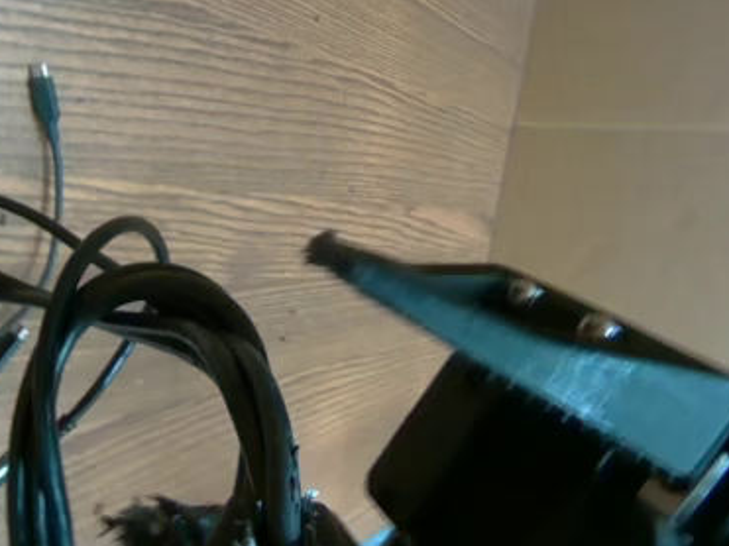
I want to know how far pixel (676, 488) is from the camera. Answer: 13.8 cm
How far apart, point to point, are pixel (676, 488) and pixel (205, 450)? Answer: 43.8 cm
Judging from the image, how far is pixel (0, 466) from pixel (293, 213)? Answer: 30.2 cm
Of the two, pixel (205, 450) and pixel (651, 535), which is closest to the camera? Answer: pixel (651, 535)
